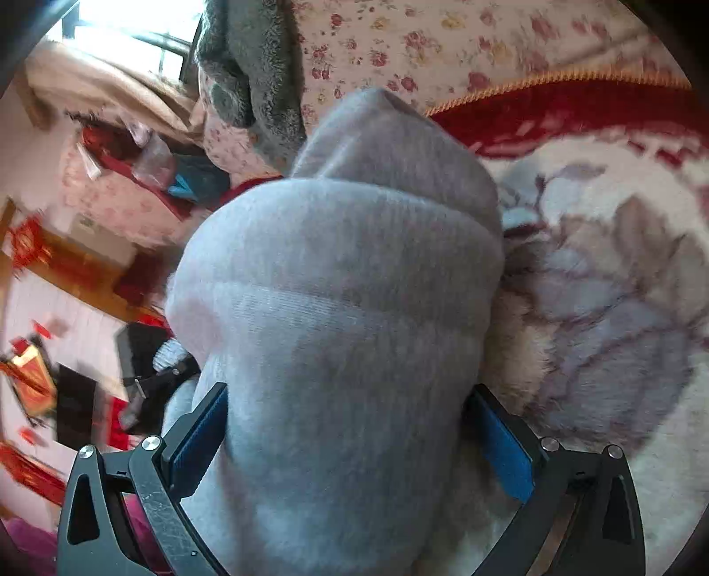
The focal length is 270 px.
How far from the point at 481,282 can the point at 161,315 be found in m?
1.732

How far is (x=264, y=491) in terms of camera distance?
7.7 cm

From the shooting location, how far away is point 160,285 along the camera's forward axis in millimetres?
1321

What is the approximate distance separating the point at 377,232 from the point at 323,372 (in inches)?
1.83

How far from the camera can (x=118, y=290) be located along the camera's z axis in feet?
3.896

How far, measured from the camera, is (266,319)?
8.6 cm

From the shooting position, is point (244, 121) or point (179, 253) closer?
point (244, 121)

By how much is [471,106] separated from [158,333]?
18.11 inches

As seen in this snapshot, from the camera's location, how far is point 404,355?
8.4 centimetres

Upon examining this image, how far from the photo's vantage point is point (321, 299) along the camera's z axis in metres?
0.083

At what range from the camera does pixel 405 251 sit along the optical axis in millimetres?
84

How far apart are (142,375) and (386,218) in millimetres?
281

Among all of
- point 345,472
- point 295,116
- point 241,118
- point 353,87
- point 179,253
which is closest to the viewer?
point 345,472

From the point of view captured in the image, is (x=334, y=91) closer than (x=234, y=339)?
No

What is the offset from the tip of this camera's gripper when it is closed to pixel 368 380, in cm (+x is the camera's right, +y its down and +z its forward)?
(0.5, -1.3, -4.8)

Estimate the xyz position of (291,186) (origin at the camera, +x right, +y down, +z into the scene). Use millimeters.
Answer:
(-21, -43, 91)

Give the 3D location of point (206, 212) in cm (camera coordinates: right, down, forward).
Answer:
(-82.6, -53.1, 134.7)

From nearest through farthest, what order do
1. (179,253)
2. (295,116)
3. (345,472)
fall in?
(345,472)
(295,116)
(179,253)

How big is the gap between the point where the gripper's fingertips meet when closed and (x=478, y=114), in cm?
30.0

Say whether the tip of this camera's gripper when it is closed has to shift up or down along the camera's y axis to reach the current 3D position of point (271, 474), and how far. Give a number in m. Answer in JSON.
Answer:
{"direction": "down", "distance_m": 0.021}

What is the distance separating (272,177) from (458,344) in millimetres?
639

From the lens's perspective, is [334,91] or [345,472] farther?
[334,91]

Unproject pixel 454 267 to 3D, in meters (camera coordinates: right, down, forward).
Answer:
(0.037, -0.013, 0.090)

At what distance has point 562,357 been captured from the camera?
0.286 ft

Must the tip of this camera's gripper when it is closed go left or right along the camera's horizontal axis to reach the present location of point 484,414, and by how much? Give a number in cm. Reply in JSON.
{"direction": "right", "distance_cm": 4.9}

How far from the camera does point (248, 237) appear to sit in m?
0.091

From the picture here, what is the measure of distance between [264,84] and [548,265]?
51.9 cm
